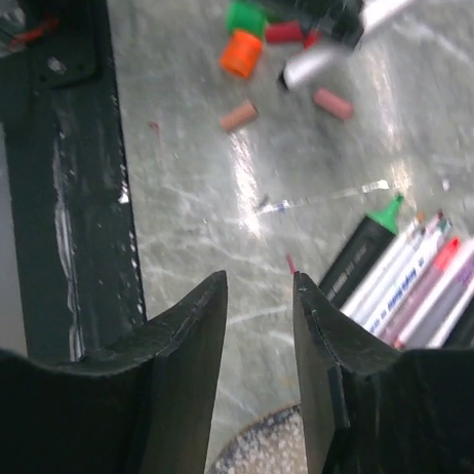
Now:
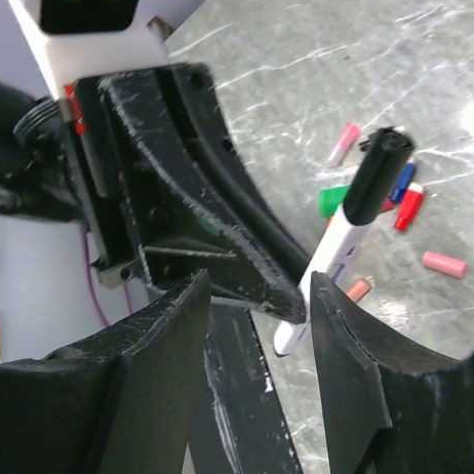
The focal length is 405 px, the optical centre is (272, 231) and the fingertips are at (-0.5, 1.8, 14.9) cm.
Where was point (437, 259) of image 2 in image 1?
[329, 99]
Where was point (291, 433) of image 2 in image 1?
[139, 245]
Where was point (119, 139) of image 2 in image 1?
out of view
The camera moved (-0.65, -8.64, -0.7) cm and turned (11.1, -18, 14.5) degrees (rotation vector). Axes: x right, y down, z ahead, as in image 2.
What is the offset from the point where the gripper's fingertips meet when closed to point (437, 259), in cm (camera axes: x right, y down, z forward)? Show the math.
Same point in image 1: (329, 99)
Lens distortion: small
Corrected for the turn = (329, 99) rotated by (-11.1, 18, -14.5) degrees = (434, 147)
Parallax in y = 147 - 259 = -112 px
Pixels from centre = 147 - 231 = -84 px
Depth = (focal length * move down - pixels from centre * move ahead) / parallax = (405 * (-8.64) - (-84) * (-0.7)) / (-112) = (-3499.2 - 58.8) / (-112) = -3558 / (-112) = 31.8 cm
Right of the camera = (x - centre x) * depth / focal length = (437 - 272) * 31.8 / 405 = 13.0 cm
Down from the camera = (y - centre y) * depth / focal length = (259 - 231) * 31.8 / 405 = 2.2 cm
Offset = (right, down, depth) - fingertips = (13.0, 2.2, 31.8) - (-0.5, 1.8, 14.9) = (13.5, 0.4, 16.9) cm
If I closed now, would that point be between the fingertips? no
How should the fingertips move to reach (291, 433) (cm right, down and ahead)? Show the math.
Same point in image 1: (139, 245)
Lens distortion: small
Corrected for the turn = (139, 245) rotated by (-11.1, 18, -14.5) degrees = (285, 339)
Parallax in y = 339 - 433 = -94 px
Pixels from centre = 339 - 231 = 108 px
Depth = (focal length * move down - pixels from centre * move ahead) / parallax = (405 * (-8.64) - 108 * (-0.7)) / (-94) = (-3499.2 - (-75.6)) / (-94) = -3423.6 / (-94) = 36.4 cm
Right of the camera: about 1.8 cm
Down from the camera: about 18.3 cm
Offset = (right, down, depth) - fingertips = (1.8, 18.3, 36.4) - (-0.5, 1.8, 14.9) = (2.3, 16.5, 21.5) cm
If I closed now, would that point be between the fingertips? no
